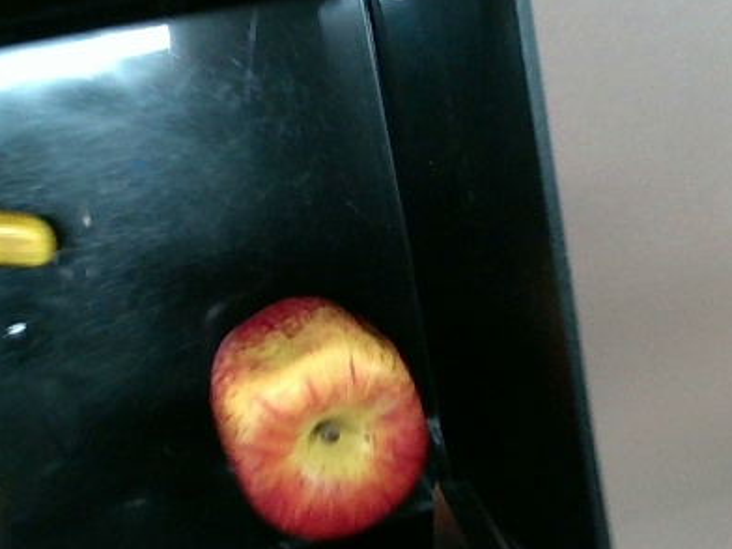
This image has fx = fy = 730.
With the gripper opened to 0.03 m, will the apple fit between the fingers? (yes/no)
No
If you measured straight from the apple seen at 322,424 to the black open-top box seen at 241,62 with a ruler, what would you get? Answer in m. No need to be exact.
0.13
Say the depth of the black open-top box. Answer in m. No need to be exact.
0.26
